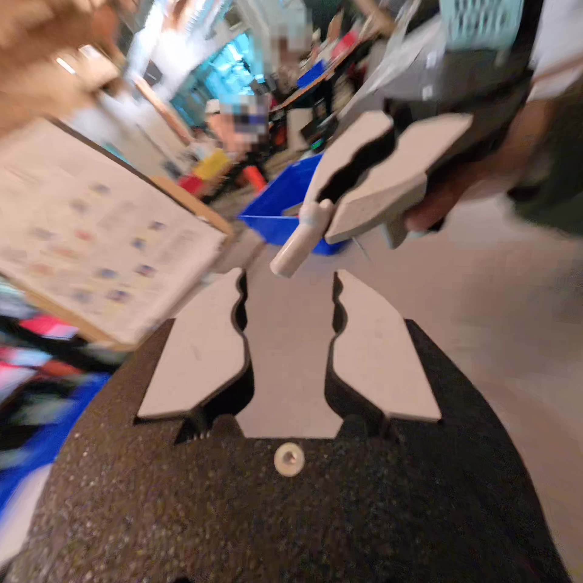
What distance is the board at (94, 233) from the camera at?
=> ~46.2cm
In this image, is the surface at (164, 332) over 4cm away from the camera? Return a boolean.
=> True
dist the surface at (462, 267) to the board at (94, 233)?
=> ~60.7cm
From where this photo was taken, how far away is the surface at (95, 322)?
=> ~42.1cm
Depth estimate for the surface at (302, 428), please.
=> ~27.4cm
